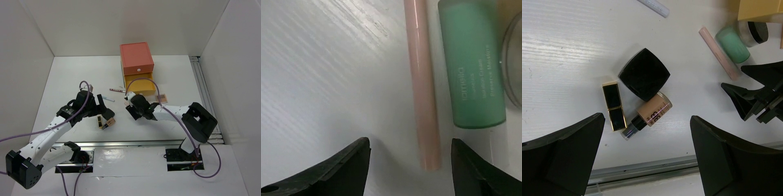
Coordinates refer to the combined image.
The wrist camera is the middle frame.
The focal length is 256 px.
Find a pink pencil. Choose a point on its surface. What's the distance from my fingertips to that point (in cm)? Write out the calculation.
Where the fingertips would meet: pixel (409, 144), depth ≈ 14.9 cm
Pink pencil: pixel (423, 87), depth ≈ 15.3 cm
Ahead = object depth - fingertip depth = 15.3 - 14.9 = 0.4 cm
Right of the fingertips ≈ 0.8 cm
Down from the fingertips ≈ -3.3 cm
Straight-line distance = √(ahead² + right² + down²) = √(0.4² + 0.8² + (-3.3)²) = 3.4 cm
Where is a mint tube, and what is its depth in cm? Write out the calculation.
Position in the image: (470, 62)
Edge pixels: (445, 61), (499, 57)
Apparent size = √((499 - 445)² + (61 - 57)²) = 54 px
True size ≈ 2.8 cm
Depth = focal length · true size / apparent size = 256 · 2.8 / 54 = 13.3 cm
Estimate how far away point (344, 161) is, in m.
0.10
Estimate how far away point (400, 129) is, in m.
0.16
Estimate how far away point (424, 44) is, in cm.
15.1
